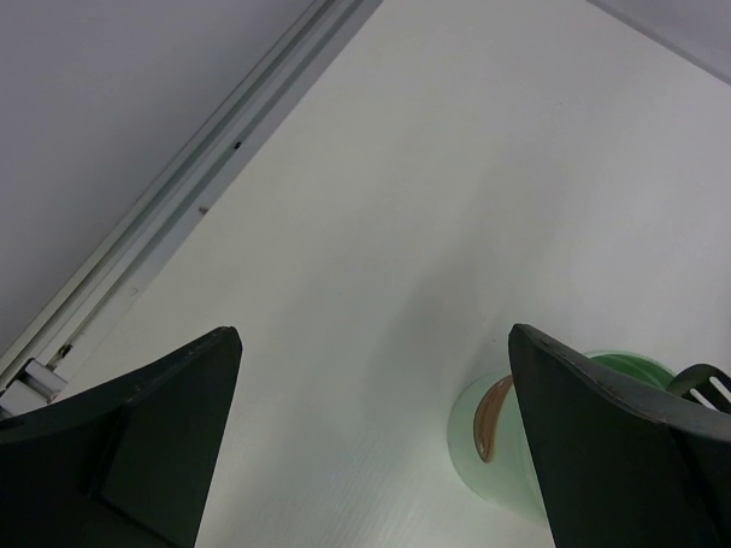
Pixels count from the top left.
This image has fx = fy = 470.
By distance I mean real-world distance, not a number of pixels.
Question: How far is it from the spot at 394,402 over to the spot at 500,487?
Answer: I'd say 4.7 inches.

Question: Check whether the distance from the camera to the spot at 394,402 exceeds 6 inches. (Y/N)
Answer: Y

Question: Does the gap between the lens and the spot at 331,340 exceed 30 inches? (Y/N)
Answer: N

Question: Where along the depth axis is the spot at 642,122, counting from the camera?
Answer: Approximately 19.1 inches.

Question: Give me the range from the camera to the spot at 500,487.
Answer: 10.8 inches from the camera.

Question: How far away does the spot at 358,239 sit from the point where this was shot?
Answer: Roughly 16.3 inches from the viewpoint.

